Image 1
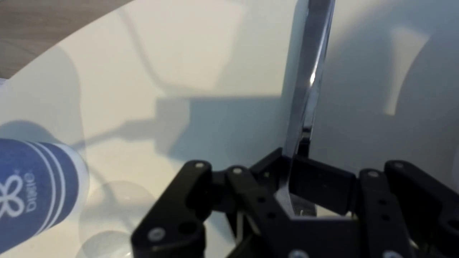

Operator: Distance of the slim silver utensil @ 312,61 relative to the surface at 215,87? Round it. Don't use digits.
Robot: Three inches.
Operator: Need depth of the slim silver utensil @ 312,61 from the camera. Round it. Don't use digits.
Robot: Six inches.
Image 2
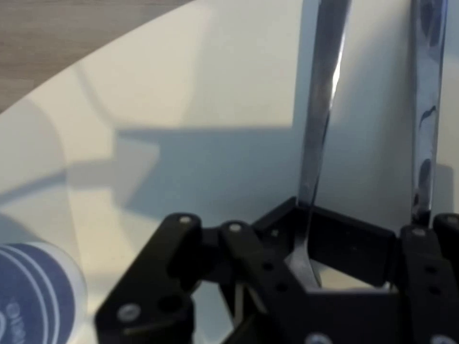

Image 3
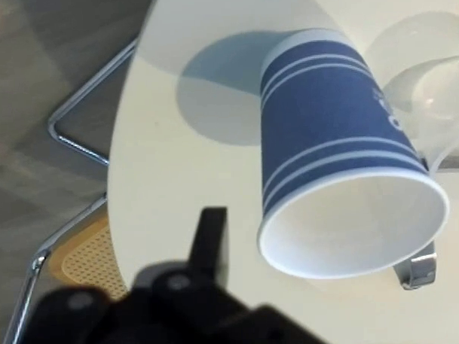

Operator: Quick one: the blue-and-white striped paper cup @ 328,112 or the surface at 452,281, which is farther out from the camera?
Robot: The surface at 452,281.
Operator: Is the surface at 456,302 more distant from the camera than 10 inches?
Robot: Yes.
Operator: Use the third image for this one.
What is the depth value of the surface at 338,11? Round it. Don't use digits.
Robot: Twelve inches.
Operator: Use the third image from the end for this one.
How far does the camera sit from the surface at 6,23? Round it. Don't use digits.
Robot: Forty-eight inches.
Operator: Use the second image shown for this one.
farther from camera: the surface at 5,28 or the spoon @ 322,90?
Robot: The surface at 5,28.
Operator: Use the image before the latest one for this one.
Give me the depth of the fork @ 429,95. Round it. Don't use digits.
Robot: Six inches.
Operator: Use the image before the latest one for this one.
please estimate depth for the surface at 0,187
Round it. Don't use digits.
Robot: Eight inches.
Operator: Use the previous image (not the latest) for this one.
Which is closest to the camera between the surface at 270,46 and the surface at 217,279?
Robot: The surface at 217,279.
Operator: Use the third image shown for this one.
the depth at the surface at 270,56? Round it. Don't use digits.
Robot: Twelve inches.
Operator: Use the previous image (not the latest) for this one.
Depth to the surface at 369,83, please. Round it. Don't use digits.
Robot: Six inches.
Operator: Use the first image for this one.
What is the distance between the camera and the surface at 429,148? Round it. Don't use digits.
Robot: Six inches.
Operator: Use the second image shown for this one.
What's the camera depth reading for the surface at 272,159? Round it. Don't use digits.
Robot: Seven inches.
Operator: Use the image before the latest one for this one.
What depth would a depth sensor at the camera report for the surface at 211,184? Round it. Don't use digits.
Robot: Seven inches.
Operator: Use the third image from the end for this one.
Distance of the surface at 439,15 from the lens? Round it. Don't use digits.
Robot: Six inches.
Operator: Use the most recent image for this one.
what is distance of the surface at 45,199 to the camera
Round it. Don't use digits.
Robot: Seventy inches.
